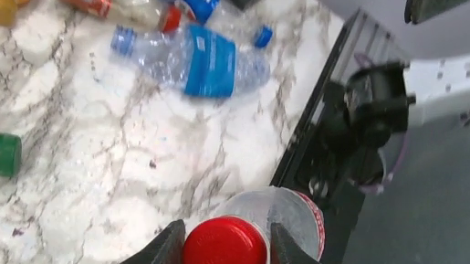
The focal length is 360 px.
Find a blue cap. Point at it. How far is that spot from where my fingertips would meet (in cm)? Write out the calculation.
Where the fingertips would meet: at (227, 230), depth ≈ 14.9 cm
Blue cap: at (264, 35), depth ≈ 52.9 cm
Ahead = object depth - fingertip depth = 52.9 - 14.9 = 38.0 cm
Right of the fingertips ≈ 3.7 cm
Down from the fingertips ≈ -24.1 cm
Total distance = √(ahead² + right² + down²) = √(38.0² + 3.7² + (-24.1)²) = 45.1 cm
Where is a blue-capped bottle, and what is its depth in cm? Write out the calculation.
Location: (193, 59)
Edge pixels: (116, 27), (258, 87)
Size in pixels = √((258 - 116)² + (87 - 27)²) = 154 px
Actual size ≈ 19.5 cm
Distance from the camera = focal length · actual size / size in pixels = 360 · 19.5 / 154 = 45.6 cm
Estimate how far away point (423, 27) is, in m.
0.664
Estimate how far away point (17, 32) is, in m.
0.402
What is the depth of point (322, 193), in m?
0.504
